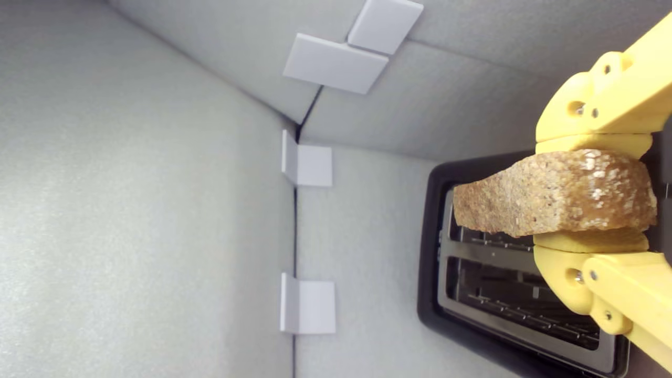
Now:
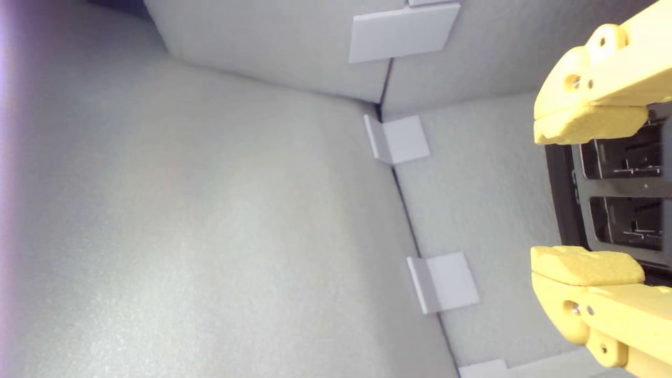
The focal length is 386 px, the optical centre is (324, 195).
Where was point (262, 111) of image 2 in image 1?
[182, 85]
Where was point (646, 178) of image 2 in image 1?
[495, 248]
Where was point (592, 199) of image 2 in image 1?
[449, 258]
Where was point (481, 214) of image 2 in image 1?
[359, 252]
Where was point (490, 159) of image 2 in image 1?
[380, 206]
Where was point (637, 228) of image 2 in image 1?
[480, 294]
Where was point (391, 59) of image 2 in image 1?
[321, 86]
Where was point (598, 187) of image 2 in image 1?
[456, 249]
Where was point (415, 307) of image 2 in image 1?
[274, 322]
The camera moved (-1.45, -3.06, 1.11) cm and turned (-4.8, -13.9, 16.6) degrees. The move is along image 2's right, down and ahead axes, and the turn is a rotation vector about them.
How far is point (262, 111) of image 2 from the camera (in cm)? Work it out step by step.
Same point in image 1: (182, 85)
Lens distortion: small
With the camera's turn undone = (182, 85) rotated by (4.8, 13.9, -16.6) degrees = (250, 89)
Parallax in y = 89 - 111 = -22 px
Pixels from centre = 89 - 195 = -106 px
Depth = (focal length * move down - pixels from centre * move ahead) / parallax = (386 * (-3.06) - (-106) * 1.11) / (-22) = (-1181.16 - (-117.66)) / (-22) = -1063.5 / (-22) = 48.3 cm
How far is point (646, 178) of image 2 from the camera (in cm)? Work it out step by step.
Same point in image 1: (495, 248)
Lens distortion: small
With the camera's turn undone = (495, 248) rotated by (4.8, 13.9, -16.6) degrees = (626, 148)
Parallax in y = 148 - 178 = -30 px
Pixels from centre = 148 - 195 = -47 px
Depth = (focal length * move down - pixels from centre * move ahead) / parallax = (386 * (-3.06) - (-47) * 1.11) / (-30) = (-1181.16 - (-52.17)) / (-30) = -1128.99 / (-30) = 37.6 cm
